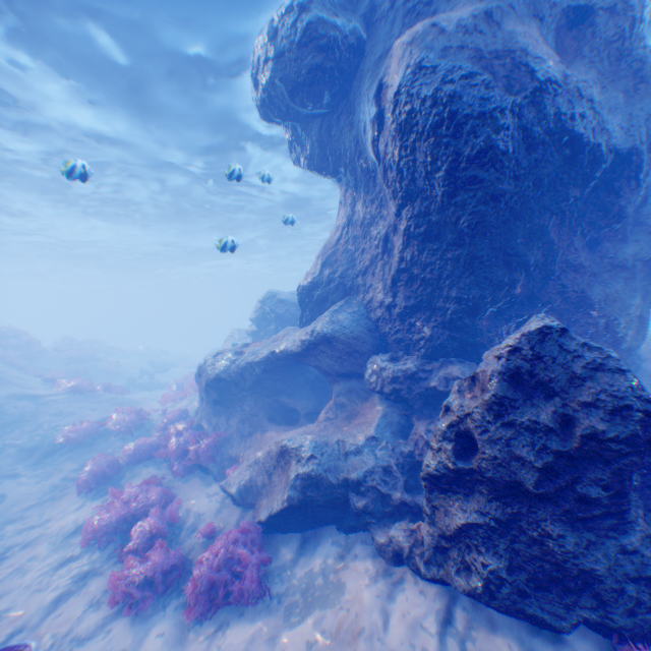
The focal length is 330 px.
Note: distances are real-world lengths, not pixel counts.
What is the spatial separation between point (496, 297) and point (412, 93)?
405 cm

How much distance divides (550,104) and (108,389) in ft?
67.3

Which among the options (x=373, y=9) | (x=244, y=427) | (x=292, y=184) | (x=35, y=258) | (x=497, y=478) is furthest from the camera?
(x=35, y=258)

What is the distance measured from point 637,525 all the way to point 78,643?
28.4 feet

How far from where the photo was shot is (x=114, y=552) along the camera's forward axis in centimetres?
737

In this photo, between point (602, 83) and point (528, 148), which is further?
point (602, 83)

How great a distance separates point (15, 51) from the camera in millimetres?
10469

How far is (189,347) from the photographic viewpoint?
200 feet

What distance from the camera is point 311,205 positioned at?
2531 cm

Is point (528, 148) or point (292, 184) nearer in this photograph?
point (528, 148)

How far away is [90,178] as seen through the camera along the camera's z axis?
6852mm

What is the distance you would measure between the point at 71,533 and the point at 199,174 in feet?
59.4

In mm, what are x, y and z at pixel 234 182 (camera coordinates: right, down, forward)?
(-5777, -9069, 20656)

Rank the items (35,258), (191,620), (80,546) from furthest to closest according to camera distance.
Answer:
(35,258), (80,546), (191,620)

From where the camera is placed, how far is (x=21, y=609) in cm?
638

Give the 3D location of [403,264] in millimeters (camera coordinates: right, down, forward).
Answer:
(1725, -1342, 7215)

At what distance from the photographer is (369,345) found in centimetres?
854

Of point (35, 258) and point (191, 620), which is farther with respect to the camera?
point (35, 258)

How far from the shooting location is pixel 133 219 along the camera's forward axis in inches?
1052

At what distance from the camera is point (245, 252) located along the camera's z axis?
4059 centimetres

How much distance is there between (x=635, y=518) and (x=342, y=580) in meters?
4.35

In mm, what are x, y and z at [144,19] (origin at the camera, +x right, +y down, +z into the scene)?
(-5313, -8994, 9578)

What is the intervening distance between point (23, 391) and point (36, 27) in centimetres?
1358
